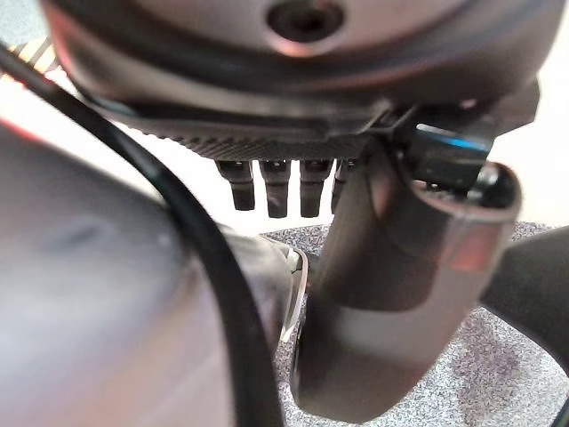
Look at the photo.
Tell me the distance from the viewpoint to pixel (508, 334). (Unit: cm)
52.7 cm
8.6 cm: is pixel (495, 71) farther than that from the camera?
no
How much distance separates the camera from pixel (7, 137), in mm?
68 mm
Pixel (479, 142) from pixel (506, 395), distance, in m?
0.687 m
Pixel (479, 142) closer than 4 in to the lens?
yes
